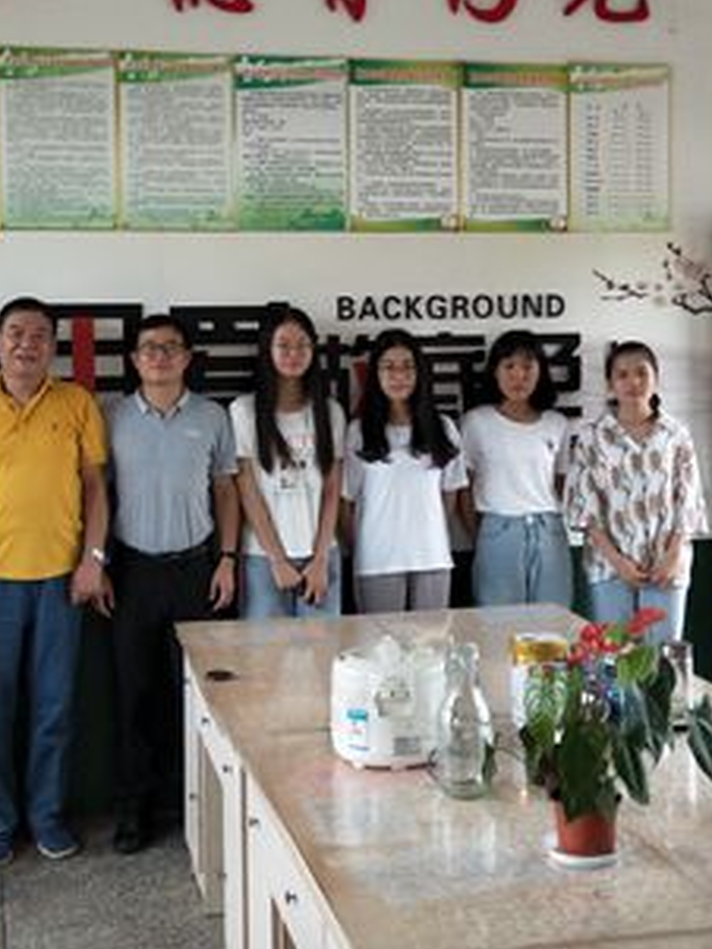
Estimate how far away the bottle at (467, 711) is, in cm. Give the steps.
Edge pixels: (467, 642), (461, 798)
Physical size ≈ 26.9 cm
Size in pixels = √((467 − 461)² + (798 − 642)²) = 156 px
Focal length ≈ 1360 px
Depth = focal length × physical size / size in pixels = 1360 × 26.9 / 156 = 234.5 cm
